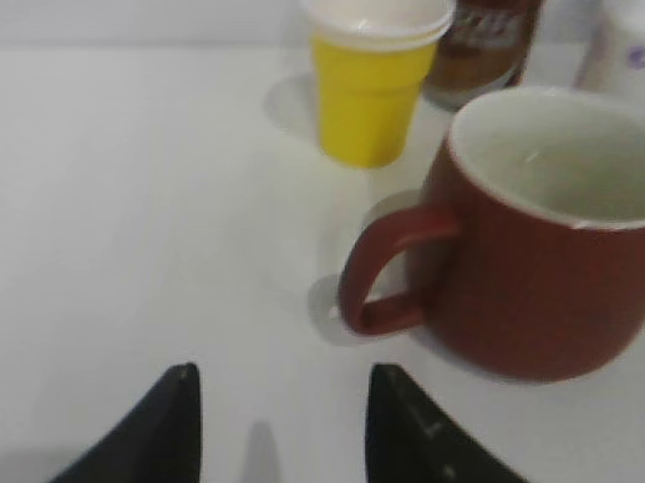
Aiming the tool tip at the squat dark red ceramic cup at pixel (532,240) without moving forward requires 77 mm right and 10 mm up.
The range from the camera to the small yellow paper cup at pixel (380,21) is 329 mm.
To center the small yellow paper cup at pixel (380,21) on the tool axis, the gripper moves 56 mm right and 69 mm up.
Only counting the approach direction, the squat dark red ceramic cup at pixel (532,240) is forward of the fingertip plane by 77 mm.
